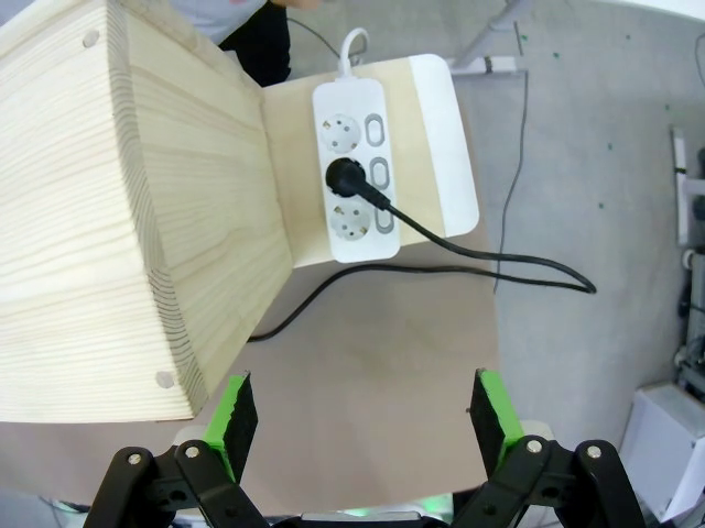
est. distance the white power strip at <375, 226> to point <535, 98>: 1.302m.
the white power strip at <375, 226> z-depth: 0.381m.
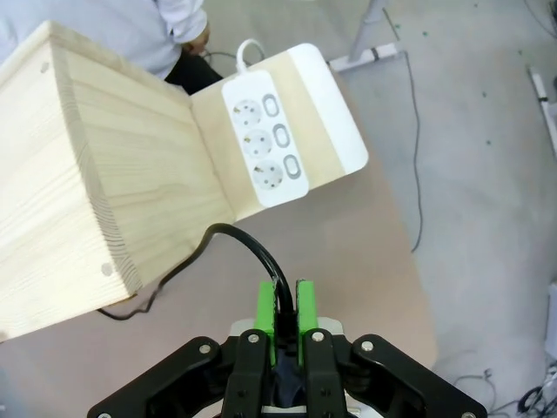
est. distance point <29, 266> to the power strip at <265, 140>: 0.305m.
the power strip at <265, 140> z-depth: 0.394m.
